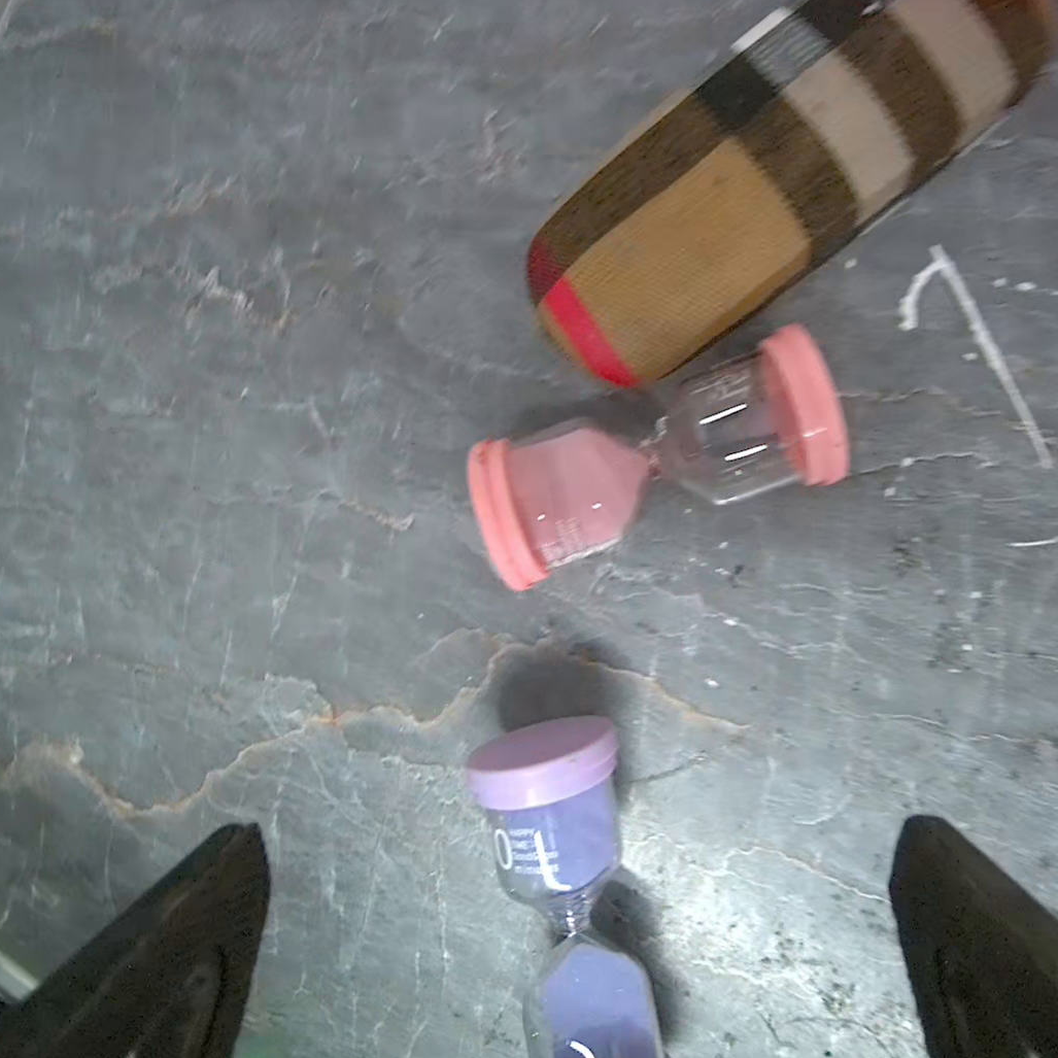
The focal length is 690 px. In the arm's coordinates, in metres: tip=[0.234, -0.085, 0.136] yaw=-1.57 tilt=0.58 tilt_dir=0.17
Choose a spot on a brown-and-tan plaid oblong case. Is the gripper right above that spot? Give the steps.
Brown-and-tan plaid oblong case: at (864, 81)
Going straight down, the gripper lands at: (622, 697)
Error right in the picture ~ 0.067 m
Error up in the picture ~ 0.157 m
Picture right, in the arm's axes = (cos(yaw), sin(yaw)) = (cos(-1.57), sin(-1.57)) = (0.001, -1.000)
Picture up, in the arm's axes = (-sin(yaw), cos(yaw)) = (1.000, 0.001)
Move = error right * picture right + error up * picture up = 0.067 * (0.001, -1.000) + 0.157 * (1.000, 0.001) = (0.157, -0.067) m
New position = tip + move = (0.234, -0.085) + (0.157, -0.067) = (0.391, -0.152) m
Distance to move = sqrt(0.157**2 + (-0.067)**2) = 0.171 m
Lined up (within 0.02 m)? 0.171 >= 0.02, so no
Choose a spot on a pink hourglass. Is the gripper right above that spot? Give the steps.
Pink hourglass: at (748, 429)
Going straight down, the gripper lands at: (622, 697)
Error right in the picture ~ 0.036 m
Error up in the picture ~ 0.073 m
Picture right, in the arm's axes = (cos(yaw), sin(yaw)) = (cos(-1.57), sin(-1.57)) = (0.001, -1.000)
Picture up, in the arm's axes = (-sin(yaw), cos(yaw)) = (1.000, 0.001)
Move = error right * picture right + error up * picture up = 0.036 * (0.001, -1.000) + 0.073 * (1.000, 0.001) = (0.073, -0.036) m
New position = tip + move = (0.234, -0.085) + (0.073, -0.036) = (0.307, -0.121) m
Distance to move = sqrt(0.073**2 + (-0.036)**2) = 0.081 m
Lined up (within 0.02 m)? 0.081 >= 0.02, so no
